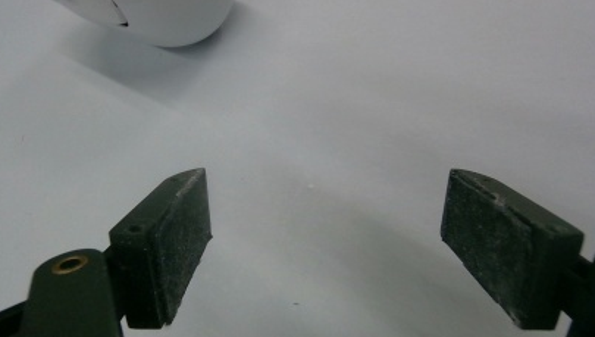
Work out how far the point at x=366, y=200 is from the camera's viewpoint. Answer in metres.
about 0.140 m
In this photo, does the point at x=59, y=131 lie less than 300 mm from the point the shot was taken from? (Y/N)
Y
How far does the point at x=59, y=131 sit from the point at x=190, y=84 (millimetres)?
about 89 mm
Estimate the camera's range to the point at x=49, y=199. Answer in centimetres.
about 17.8 cm
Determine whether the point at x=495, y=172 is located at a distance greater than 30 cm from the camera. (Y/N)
N
